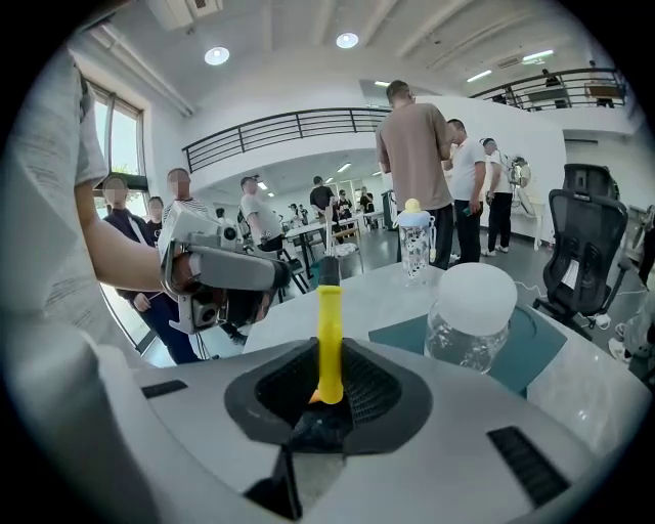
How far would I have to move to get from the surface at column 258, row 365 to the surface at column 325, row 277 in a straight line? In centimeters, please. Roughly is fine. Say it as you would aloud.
Seven centimetres
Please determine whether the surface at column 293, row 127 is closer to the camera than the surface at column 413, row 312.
No
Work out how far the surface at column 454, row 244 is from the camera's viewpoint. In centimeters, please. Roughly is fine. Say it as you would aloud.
Two hundred fifty-seven centimetres
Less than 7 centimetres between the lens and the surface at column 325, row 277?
No
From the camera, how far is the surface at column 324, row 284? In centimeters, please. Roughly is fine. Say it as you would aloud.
Eleven centimetres
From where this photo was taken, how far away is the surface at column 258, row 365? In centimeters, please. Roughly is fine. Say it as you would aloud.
Six centimetres
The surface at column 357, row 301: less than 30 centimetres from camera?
No
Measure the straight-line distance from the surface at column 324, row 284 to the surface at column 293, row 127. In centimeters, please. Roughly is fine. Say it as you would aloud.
Four hundred eighty-six centimetres
